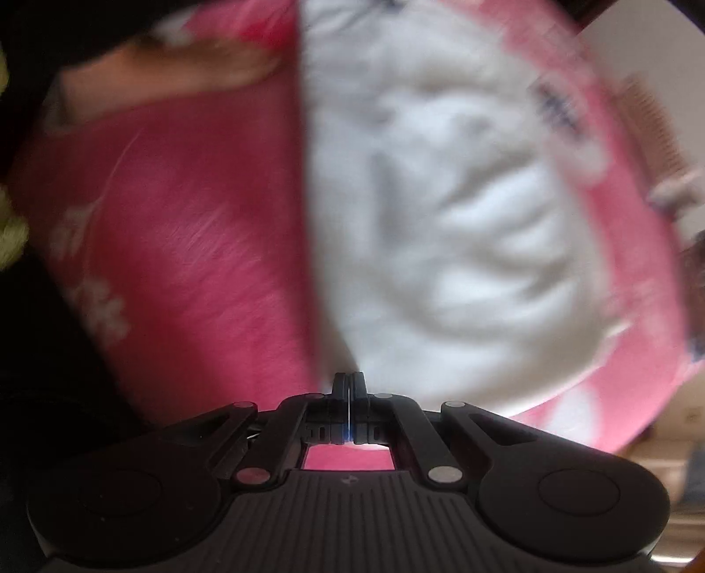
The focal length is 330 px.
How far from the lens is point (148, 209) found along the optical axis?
15.7 cm

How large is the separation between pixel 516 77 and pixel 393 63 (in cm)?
18.9

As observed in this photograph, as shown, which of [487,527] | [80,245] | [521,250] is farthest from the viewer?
[521,250]

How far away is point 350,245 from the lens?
175 mm

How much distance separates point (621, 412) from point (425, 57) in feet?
1.39

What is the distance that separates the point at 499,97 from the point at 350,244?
0.24 meters

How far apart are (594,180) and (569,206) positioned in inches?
5.66

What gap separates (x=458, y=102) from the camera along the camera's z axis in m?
0.22

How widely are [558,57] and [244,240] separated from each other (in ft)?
2.18

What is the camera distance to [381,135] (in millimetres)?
189

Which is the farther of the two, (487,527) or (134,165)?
(134,165)

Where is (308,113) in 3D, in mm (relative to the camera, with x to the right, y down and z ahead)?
(-27, -123, 188)

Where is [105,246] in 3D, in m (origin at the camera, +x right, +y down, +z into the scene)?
(-0.140, -0.032, 0.148)

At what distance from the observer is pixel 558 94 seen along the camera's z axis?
1.128ft

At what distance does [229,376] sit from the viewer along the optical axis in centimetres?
16.0

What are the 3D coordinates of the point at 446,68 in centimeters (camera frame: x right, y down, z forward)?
(8.8, -21.4, 23.7)

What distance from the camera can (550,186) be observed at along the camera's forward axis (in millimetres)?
246

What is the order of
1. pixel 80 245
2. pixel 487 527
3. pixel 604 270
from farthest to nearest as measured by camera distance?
pixel 604 270 → pixel 80 245 → pixel 487 527

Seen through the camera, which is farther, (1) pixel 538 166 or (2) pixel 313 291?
(1) pixel 538 166

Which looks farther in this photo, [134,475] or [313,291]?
[313,291]

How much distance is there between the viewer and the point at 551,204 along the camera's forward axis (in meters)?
0.24

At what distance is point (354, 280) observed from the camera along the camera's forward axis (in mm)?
173

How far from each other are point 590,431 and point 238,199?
0.36m
